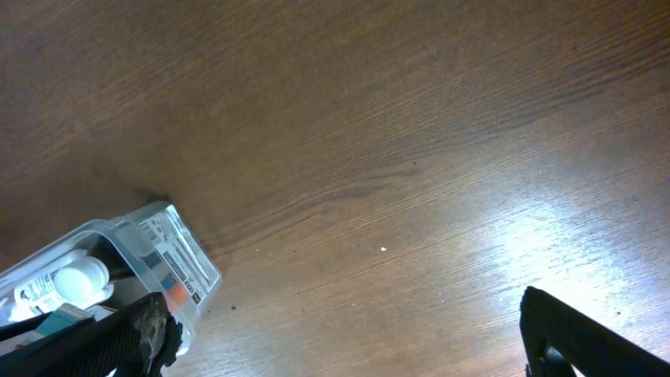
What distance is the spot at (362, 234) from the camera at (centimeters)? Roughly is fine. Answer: The depth is 34 centimeters.
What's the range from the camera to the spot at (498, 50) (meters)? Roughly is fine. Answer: Approximately 0.29 meters.
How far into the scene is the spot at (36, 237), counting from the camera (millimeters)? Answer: 381 millimeters, roughly.
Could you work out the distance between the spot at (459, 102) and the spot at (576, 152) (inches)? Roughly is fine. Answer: The distance is about 5 inches.
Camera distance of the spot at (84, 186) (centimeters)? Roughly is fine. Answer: Depth: 36 centimeters.
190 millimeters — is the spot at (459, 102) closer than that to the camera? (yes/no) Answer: No.
